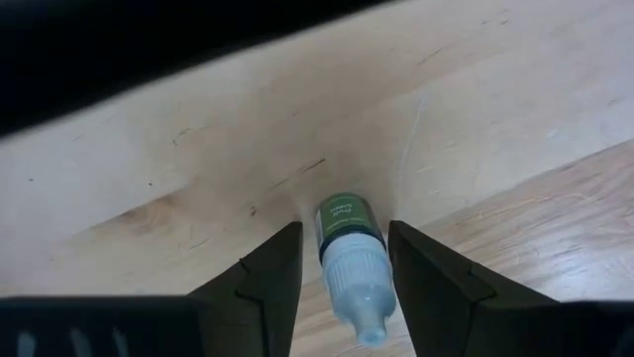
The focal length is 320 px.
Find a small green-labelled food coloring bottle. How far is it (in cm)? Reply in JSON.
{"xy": [349, 259], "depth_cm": 8.1}
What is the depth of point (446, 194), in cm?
11.1
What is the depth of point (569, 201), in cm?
11.4
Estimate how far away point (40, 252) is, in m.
0.116
